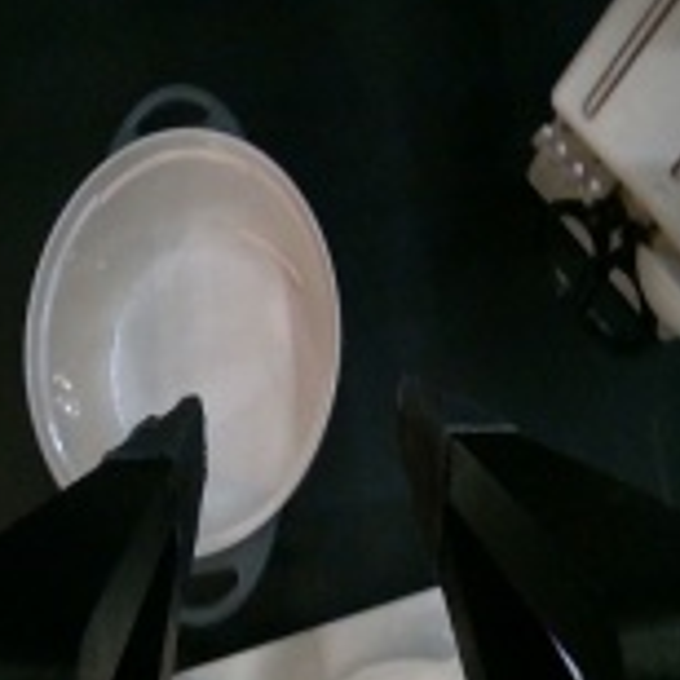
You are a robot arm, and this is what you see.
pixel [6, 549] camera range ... 8.4 centimeters.
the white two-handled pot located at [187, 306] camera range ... 31.9 centimeters.
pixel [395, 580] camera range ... 31.0 centimeters.
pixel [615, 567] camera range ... 8.1 centimeters.
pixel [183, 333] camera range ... 31.8 centimeters.
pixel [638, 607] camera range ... 7.6 centimeters.
